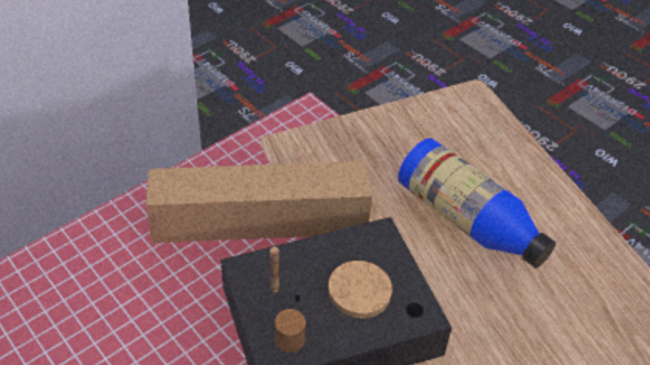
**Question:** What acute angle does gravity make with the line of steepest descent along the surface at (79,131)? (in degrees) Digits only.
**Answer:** 0

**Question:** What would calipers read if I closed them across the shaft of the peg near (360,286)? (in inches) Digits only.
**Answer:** 2.0

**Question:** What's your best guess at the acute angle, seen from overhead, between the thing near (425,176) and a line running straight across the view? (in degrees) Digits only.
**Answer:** 47

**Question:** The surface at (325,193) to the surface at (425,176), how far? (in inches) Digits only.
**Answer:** 4.0

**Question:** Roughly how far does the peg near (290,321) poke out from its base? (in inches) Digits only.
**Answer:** 1.0

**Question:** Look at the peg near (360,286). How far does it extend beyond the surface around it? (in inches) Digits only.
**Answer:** 0.3

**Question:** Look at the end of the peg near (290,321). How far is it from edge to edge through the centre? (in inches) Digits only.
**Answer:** 0.9

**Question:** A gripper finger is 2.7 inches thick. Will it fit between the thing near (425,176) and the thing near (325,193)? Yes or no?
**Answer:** No

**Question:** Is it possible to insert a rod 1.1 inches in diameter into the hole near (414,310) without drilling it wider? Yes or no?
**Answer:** No

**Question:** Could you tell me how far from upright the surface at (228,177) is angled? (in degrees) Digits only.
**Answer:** 90

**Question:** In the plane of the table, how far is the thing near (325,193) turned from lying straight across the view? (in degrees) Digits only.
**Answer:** 6

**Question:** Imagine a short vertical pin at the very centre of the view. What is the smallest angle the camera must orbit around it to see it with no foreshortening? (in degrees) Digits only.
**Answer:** 47

